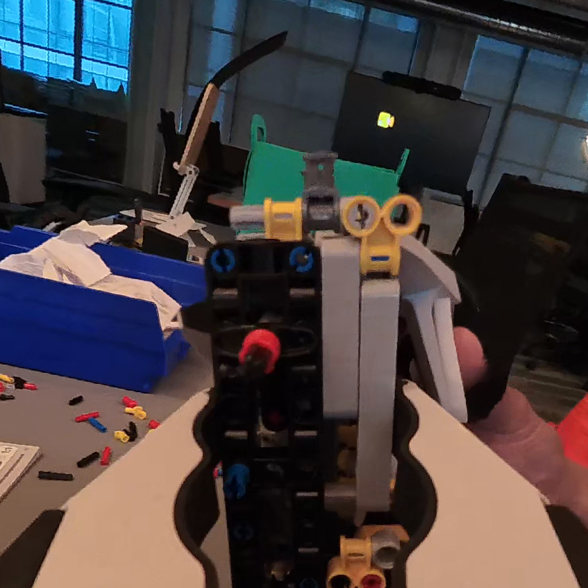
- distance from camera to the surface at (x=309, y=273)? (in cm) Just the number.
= 11.9
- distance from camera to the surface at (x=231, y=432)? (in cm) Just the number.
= 12.0
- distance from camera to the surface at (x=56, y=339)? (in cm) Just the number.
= 58.1
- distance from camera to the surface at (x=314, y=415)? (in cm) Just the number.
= 11.8
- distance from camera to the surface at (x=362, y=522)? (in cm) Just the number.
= 12.3
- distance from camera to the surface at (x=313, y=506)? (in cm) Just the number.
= 11.8
